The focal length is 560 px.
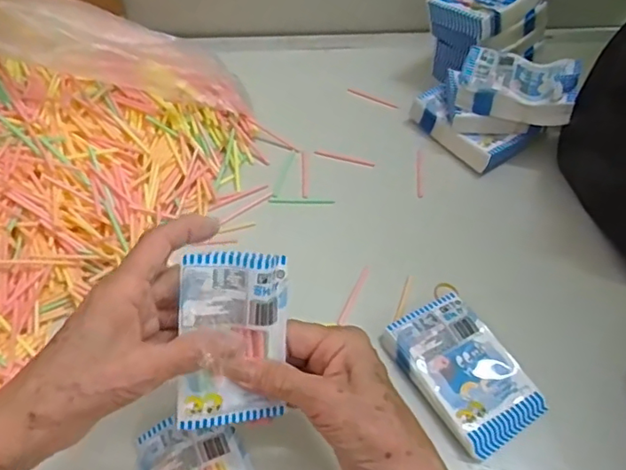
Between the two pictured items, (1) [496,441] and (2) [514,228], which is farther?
(2) [514,228]

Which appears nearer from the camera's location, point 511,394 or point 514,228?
point 511,394

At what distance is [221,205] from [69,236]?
0.446 feet

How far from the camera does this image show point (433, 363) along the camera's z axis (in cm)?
41.6

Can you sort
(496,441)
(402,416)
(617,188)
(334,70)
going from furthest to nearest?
1. (334,70)
2. (617,188)
3. (496,441)
4. (402,416)

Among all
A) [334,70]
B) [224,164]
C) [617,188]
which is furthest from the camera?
[334,70]

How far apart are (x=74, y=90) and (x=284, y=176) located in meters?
0.223

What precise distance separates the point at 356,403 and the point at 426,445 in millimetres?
48

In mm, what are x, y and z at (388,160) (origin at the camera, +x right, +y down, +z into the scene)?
(77, -76, 567)

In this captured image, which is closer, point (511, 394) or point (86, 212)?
point (511, 394)

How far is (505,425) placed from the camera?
39.1 centimetres

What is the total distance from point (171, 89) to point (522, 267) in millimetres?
371

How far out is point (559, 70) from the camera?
1.723 ft

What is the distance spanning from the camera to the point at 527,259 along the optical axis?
496 mm

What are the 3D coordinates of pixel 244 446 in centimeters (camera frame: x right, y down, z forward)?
(-4.9, 15.0, 39.5)

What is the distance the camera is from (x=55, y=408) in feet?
0.851

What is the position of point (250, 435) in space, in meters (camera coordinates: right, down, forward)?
(-0.045, 0.145, 0.401)

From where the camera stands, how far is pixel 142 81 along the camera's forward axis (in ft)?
1.742

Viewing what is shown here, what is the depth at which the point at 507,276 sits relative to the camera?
0.499 metres

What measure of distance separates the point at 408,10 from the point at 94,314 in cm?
67.0

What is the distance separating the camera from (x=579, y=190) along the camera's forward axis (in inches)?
19.71

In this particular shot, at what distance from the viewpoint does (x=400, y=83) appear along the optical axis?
2.078ft

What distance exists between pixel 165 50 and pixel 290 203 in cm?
19.2
